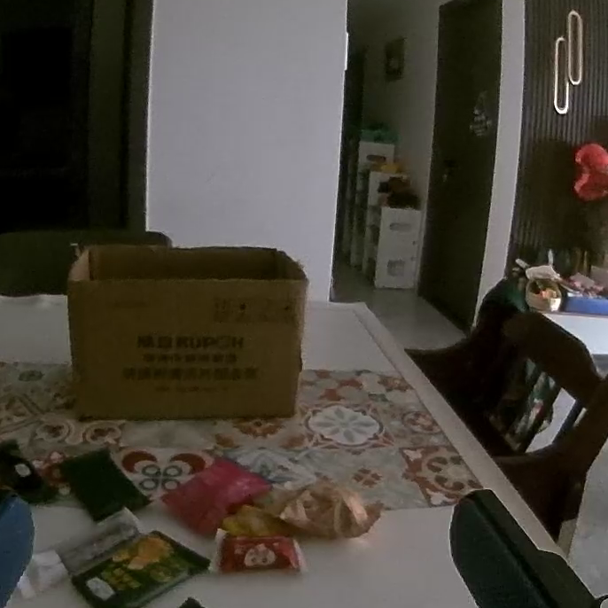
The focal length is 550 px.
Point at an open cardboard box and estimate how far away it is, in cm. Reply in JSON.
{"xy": [188, 330], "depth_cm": 51.5}
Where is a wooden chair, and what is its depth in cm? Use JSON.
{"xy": [536, 408], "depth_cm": 70.9}
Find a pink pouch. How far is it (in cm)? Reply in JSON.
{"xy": [214, 494], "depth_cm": 40.6}
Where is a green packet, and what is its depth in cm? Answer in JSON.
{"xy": [139, 569], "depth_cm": 33.6}
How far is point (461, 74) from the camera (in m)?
2.974
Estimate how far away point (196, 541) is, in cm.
38.3
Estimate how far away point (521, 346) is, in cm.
74.7
